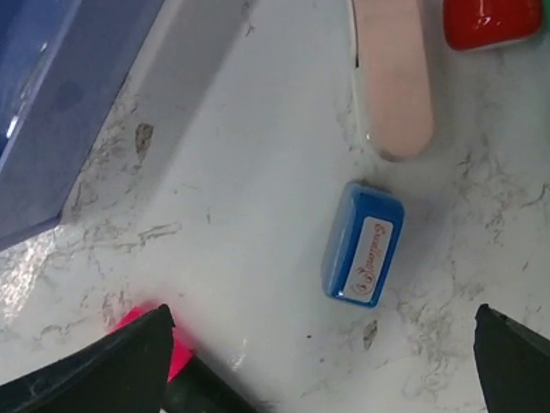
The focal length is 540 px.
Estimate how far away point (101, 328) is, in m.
0.237
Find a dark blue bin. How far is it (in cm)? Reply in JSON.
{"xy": [25, 15], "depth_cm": 20.7}
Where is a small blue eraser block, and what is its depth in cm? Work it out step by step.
Position in the image: (368, 220)
Opposite edges: (344, 300), (378, 190)
Span in pixels = sqrt((378 - 344)^2 + (300 - 190)^2) = 115 px
True span: about 4.1 cm
Depth = focal length * true span / span in pixels = 540 * 4.1 / 115 = 19.3 cm
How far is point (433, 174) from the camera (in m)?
0.227
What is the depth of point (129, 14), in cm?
18.1
